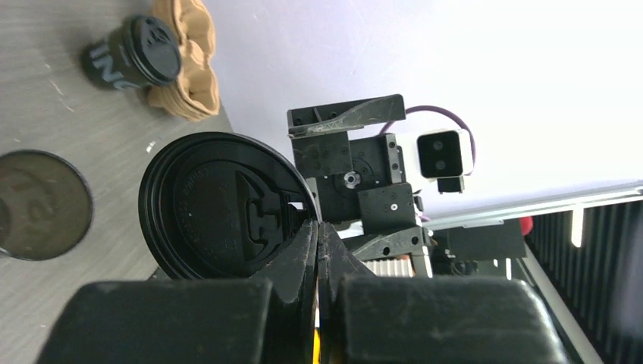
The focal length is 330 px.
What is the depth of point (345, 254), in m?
0.10
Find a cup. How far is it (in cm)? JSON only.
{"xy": [133, 61], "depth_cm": 38.9}
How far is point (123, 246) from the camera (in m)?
0.43
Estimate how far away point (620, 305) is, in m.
2.71
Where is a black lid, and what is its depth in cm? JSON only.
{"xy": [155, 41], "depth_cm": 41.6}
